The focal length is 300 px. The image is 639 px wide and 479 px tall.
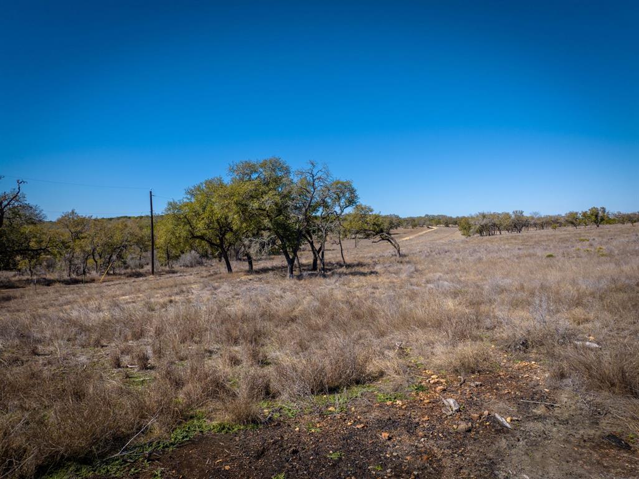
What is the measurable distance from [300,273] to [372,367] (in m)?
18.2

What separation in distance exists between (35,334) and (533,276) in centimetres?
1951

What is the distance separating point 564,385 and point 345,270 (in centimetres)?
2071

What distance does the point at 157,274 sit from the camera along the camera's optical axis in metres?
33.9

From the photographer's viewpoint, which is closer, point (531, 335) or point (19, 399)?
point (19, 399)

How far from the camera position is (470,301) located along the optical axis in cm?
1056

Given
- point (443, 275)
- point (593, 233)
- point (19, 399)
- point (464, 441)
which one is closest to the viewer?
point (464, 441)

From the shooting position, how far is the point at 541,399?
4.38 m

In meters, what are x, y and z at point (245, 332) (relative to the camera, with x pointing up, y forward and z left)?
(-2.51, 8.02, 1.99)

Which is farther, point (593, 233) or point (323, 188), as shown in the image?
point (593, 233)

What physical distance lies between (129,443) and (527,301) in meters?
11.0

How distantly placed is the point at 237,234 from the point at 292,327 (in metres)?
20.9

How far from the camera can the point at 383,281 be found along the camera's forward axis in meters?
17.7

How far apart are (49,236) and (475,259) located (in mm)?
44722

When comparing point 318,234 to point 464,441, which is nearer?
point 464,441

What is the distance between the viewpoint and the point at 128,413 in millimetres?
3981

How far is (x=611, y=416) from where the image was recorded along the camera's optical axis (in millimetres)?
3793

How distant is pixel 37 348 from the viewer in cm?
763

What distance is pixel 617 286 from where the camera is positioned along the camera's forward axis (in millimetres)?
10306

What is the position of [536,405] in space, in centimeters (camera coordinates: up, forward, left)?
(-237, 424, -308)

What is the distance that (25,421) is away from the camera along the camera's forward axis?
3671 mm

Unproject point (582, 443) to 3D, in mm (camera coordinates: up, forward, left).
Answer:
(-2324, 3391, -2989)

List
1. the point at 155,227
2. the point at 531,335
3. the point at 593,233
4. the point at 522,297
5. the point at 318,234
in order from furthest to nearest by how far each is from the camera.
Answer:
1. the point at 593,233
2. the point at 155,227
3. the point at 318,234
4. the point at 522,297
5. the point at 531,335
